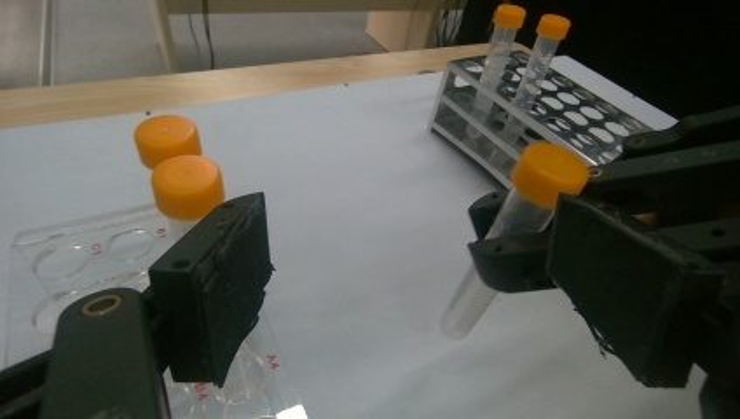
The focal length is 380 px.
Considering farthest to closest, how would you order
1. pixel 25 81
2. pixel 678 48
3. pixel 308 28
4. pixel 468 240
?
pixel 308 28 > pixel 25 81 > pixel 678 48 > pixel 468 240

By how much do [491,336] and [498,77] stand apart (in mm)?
206

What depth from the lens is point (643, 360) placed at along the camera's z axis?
2.73 inches

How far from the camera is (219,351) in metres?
0.069

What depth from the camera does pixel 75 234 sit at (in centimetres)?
15.5

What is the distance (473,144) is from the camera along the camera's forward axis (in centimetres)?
34.4

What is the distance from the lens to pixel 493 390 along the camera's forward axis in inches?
8.28

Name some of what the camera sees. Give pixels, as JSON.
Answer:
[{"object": "clear plastic rack", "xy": [61, 262]}]

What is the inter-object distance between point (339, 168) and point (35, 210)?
210 millimetres

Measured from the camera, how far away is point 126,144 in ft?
0.989

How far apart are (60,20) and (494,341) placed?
8.190 ft

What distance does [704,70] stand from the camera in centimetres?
89.8

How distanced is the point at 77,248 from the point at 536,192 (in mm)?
175

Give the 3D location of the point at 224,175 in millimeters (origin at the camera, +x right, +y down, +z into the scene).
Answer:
(-113, -27, 295)

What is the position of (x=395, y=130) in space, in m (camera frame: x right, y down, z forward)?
(0.025, -0.079, 0.375)

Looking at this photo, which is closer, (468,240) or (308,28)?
(468,240)

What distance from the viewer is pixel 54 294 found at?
0.455 feet
